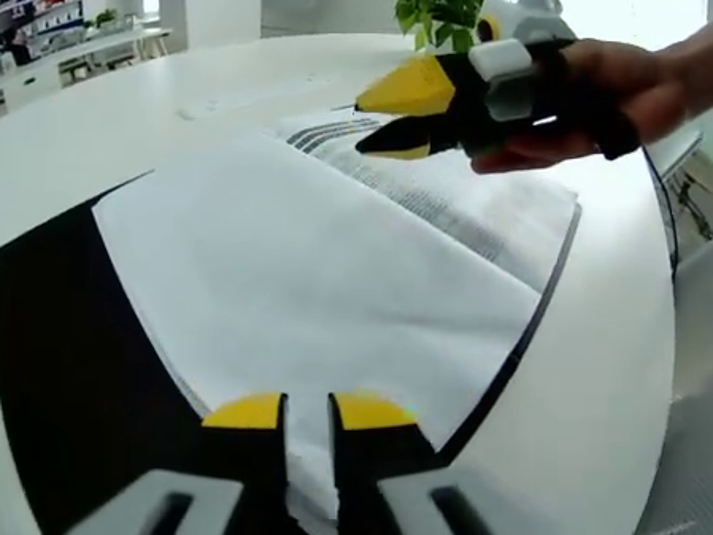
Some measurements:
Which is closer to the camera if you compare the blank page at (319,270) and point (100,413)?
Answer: Point (100,413) sits closer.
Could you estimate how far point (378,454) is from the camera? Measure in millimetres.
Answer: Around 76 millimetres.
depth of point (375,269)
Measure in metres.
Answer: Its depth is about 0.201 metres.
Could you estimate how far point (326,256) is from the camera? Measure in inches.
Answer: Point (326,256) sits about 8.0 inches away.
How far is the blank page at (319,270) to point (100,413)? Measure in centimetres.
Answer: approx 14.6 centimetres
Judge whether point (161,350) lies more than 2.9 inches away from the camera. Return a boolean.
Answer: true
